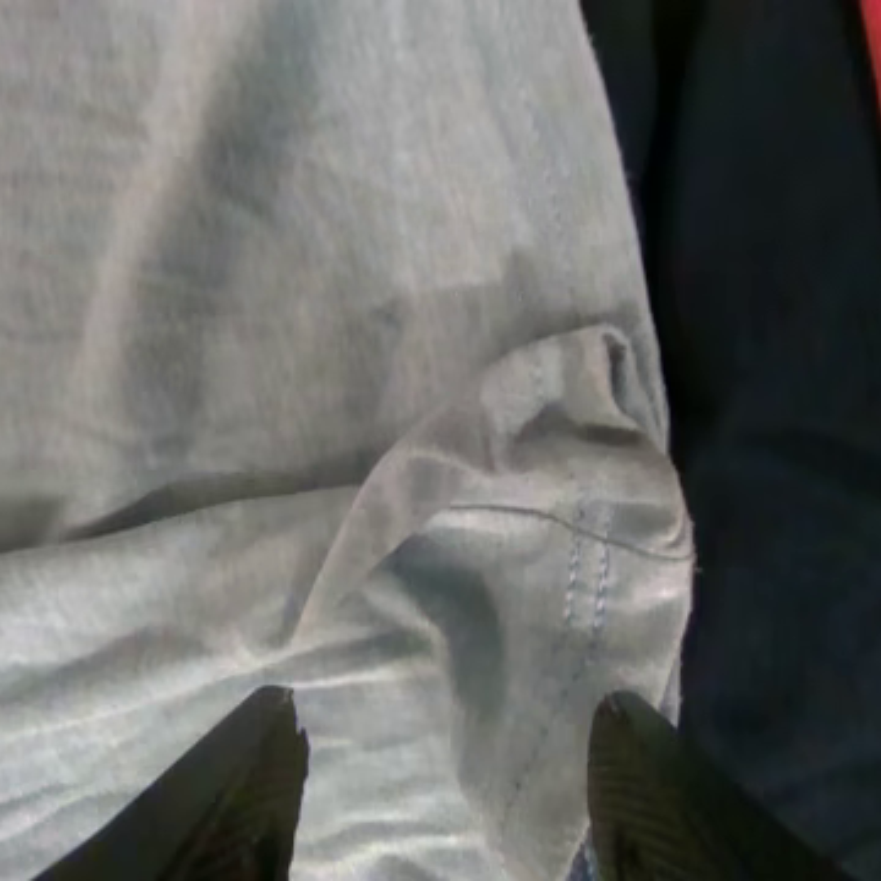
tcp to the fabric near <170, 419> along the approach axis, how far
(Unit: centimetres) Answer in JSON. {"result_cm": 7.7}
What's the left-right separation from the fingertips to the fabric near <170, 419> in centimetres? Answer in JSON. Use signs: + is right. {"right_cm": -5.6}
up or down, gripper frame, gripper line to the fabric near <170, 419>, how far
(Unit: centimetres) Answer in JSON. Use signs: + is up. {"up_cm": 0.7}
